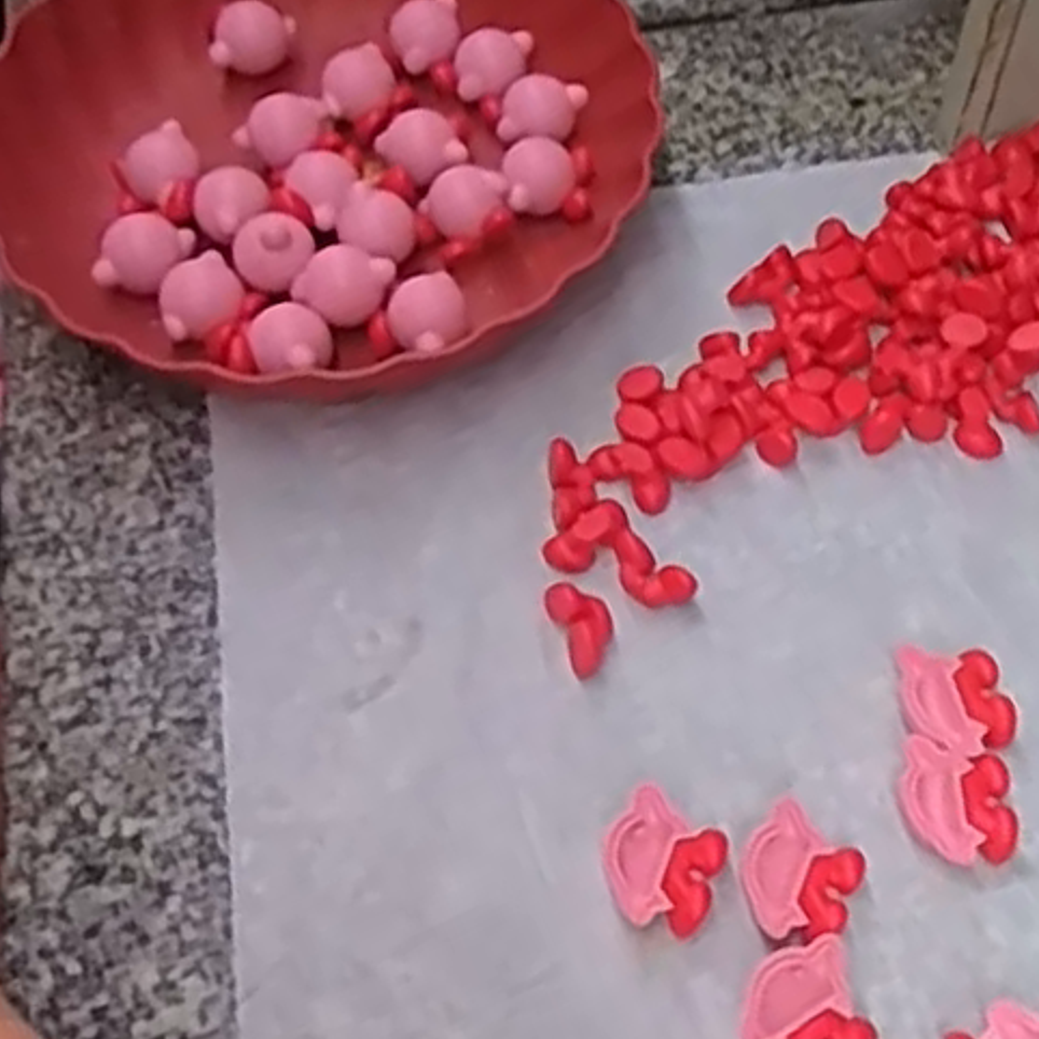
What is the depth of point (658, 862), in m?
0.38
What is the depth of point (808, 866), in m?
0.38
